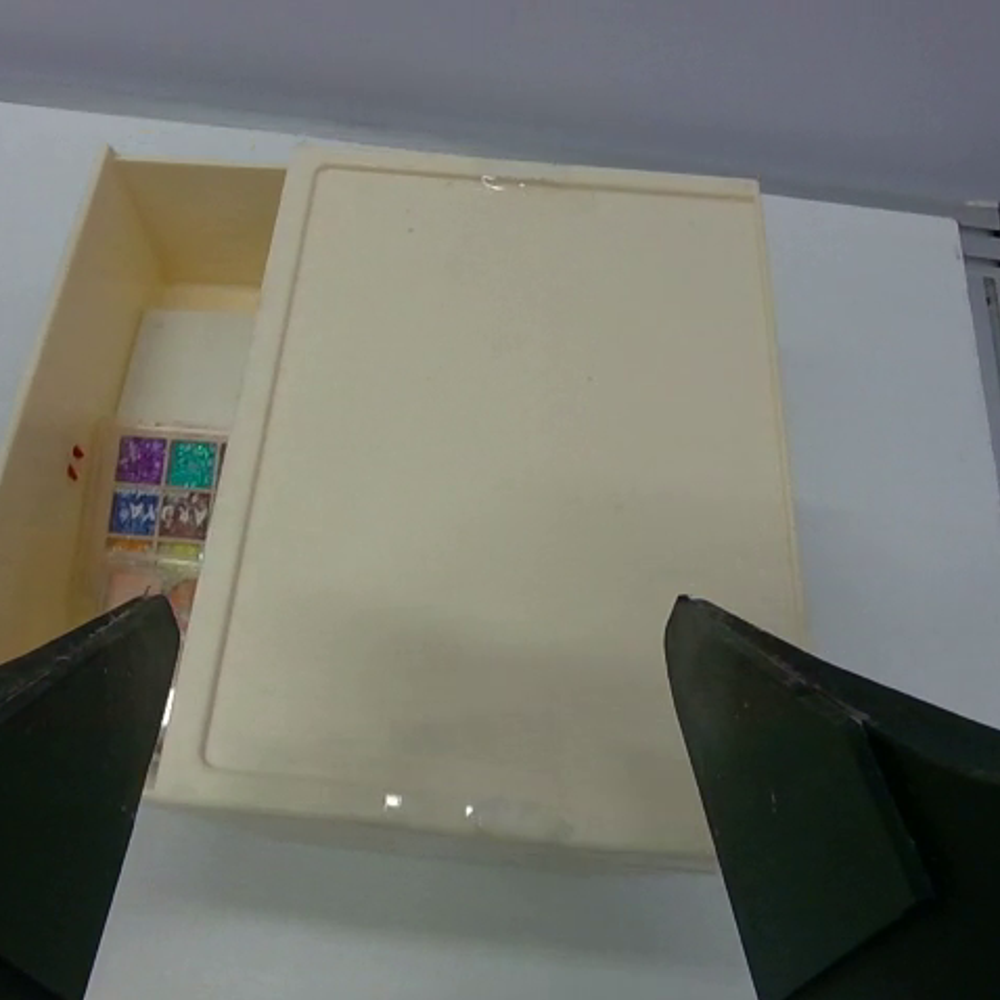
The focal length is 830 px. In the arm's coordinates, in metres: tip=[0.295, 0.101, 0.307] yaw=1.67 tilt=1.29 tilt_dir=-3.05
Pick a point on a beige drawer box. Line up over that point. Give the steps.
Beige drawer box: pixel (503, 408)
Going straight down, the gripper lands at: (415, 695)
Gap right in the image ≈ 0.027 m
Gap up in the image ≈ 0.087 m
Image right, in the arm's axes = (cos(yaw), sin(yaw)) = (cos(1.67), sin(1.67)) = (-0.099, 0.995)
Image up, in the arm's axes = (-sin(yaw), cos(yaw)) = (-0.995, -0.099)
Move = gap right * image right + gap up * image up = 0.027 * (-0.099, 0.995) + 0.087 * (-0.995, -0.099) = (-0.089, 0.018) m
Goal = tip + move = (0.295, 0.101) + (-0.089, 0.018) = (0.206, 0.119) m
Distance to move = sqrt((-0.089)^2 + 0.018^2) = 0.091 m
Lined up to begin with (within 0.02 m)? 0.091 >= 0.02, so no
